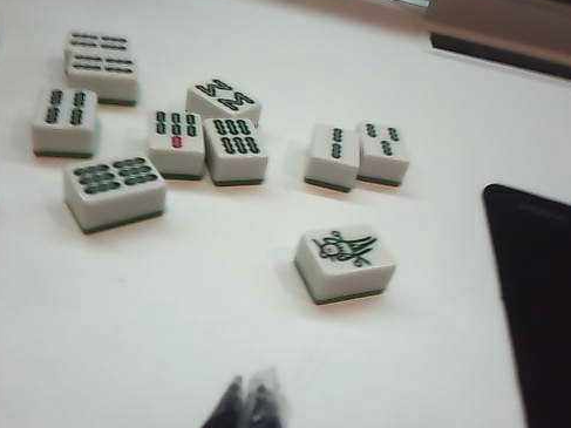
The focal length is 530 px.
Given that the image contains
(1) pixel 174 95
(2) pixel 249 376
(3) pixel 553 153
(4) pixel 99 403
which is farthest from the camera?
(3) pixel 553 153

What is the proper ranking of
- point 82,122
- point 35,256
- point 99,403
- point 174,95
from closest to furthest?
1. point 99,403
2. point 35,256
3. point 82,122
4. point 174,95

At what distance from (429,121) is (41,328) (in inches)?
13.54

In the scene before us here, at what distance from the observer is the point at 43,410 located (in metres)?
0.208

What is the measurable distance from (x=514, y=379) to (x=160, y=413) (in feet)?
0.556

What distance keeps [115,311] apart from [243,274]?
0.065 metres

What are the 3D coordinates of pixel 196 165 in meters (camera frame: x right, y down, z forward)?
(-0.054, -0.029, 0.323)

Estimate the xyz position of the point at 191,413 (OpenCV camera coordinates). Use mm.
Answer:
(-38, 80, 219)

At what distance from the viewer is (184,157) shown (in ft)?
1.043

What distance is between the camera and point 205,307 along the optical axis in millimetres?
259

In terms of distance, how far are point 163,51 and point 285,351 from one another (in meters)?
0.309

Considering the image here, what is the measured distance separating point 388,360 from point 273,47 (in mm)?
345

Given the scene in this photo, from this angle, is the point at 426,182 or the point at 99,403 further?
the point at 426,182

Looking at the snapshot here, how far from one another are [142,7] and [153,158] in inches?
10.75

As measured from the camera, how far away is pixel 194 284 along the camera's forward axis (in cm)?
26.8

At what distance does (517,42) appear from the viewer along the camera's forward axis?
2.166ft

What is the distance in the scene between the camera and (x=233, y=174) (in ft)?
1.077

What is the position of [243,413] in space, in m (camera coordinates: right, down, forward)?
(-0.017, 0.082, 0.223)

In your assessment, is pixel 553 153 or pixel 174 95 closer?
pixel 174 95

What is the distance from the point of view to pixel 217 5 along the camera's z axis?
1.844 feet

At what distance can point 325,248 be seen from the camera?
0.276 metres

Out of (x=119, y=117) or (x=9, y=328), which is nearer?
(x=9, y=328)

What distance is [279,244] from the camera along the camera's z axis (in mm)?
302
